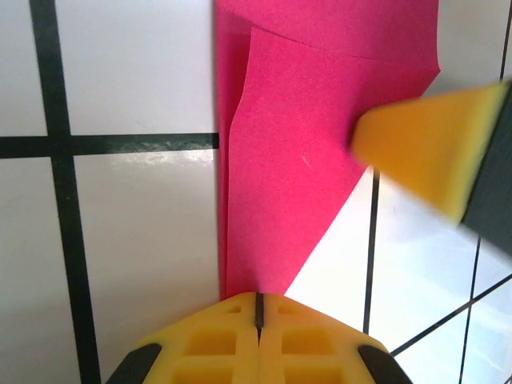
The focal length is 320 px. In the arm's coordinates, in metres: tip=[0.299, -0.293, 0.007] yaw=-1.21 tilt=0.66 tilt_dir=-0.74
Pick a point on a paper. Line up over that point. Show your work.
Paper: pixel (289, 172)
Spot straight below the gripper: (254, 305)
Gap right in the picture ≈ 0.012 m
Gap up in the picture ≈ 0.040 m
Picture right, in the arm's axes = (cos(yaw), sin(yaw)) = (cos(-1.21), sin(-1.21)) = (0.353, -0.936)
Picture up, in the arm's axes = (-sin(yaw), cos(yaw)) = (0.936, 0.353)
Move = gap right × picture right + gap up × picture up = 0.012 × (0.353, -0.936) + 0.040 × (0.936, 0.353) = (0.042, 0.003) m
Target = tip + move = (0.299, -0.293) + (0.042, 0.003) = (0.341, -0.290) m
Distance to move = √(0.042² + 0.003²) = 0.042 m
Lined up already (within 0.02 m)? 0.042 ≥ 0.02, so no
